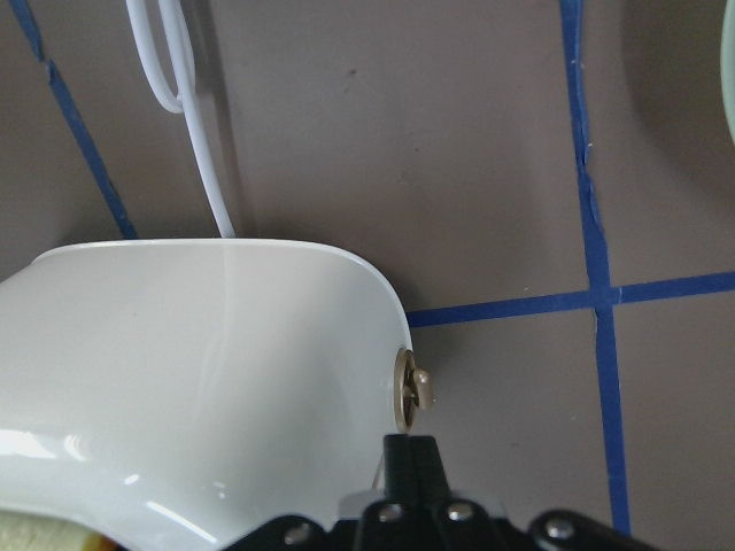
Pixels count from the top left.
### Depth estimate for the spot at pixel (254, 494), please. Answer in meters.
That's 0.154 m.

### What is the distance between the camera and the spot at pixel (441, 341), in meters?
0.290 m from the camera.

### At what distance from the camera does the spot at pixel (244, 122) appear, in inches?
10.1 in or so.

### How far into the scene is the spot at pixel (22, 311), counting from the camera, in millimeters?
About 234 mm.

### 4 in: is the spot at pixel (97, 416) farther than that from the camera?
Yes

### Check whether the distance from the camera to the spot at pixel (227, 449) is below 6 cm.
No

